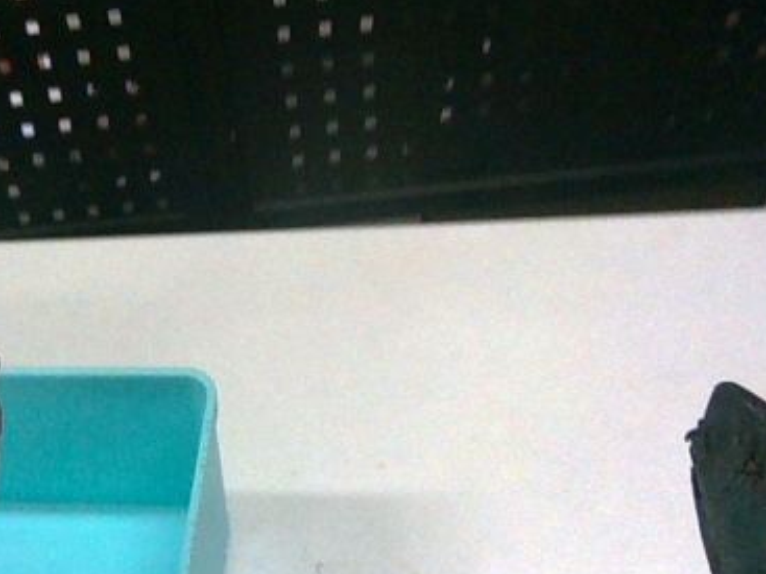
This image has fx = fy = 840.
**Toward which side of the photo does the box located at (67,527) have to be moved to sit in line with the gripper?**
right

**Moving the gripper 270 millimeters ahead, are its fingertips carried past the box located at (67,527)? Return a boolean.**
True

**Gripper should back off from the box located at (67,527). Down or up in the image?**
up

